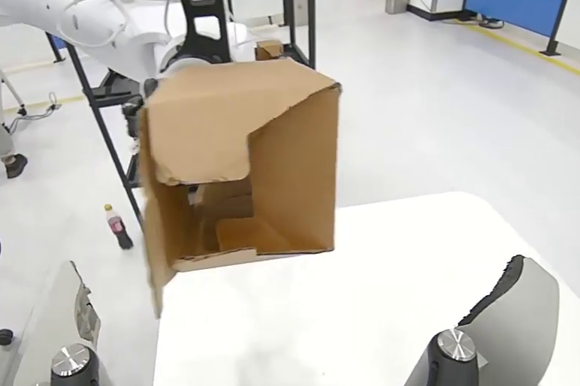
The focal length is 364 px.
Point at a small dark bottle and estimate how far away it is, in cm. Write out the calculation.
Position in the image: (120, 229)
Endpoints: (106, 203), (129, 249)
Span in the image = √((129 − 106)² + (249 − 203)²) = 51 px
True span ≈ 24.4 cm
Depth = focal length × true span ÷ span in the image = 364 × 24.4 ÷ 51 = 174.1 cm
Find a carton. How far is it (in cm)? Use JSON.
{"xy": [278, 150], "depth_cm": 16.5}
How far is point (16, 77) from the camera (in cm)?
366.7
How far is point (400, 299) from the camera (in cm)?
51.5
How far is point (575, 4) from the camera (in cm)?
259.8
